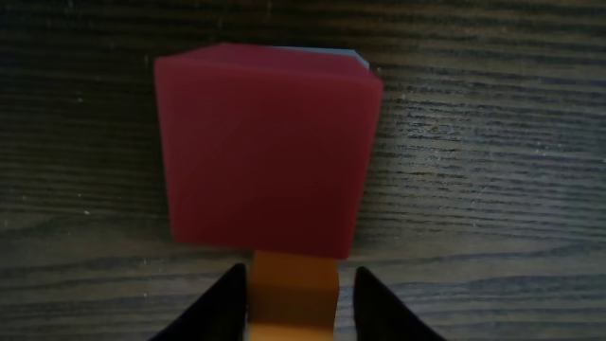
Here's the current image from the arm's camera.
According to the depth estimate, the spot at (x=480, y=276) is four inches from the camera.
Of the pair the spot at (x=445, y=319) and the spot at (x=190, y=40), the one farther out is the spot at (x=445, y=319).
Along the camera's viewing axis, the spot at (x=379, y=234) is four inches out.
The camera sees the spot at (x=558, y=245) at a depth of four inches.
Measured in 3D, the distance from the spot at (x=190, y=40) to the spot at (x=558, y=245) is five inches.
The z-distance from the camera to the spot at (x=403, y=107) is three inches.
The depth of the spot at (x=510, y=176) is four inches.
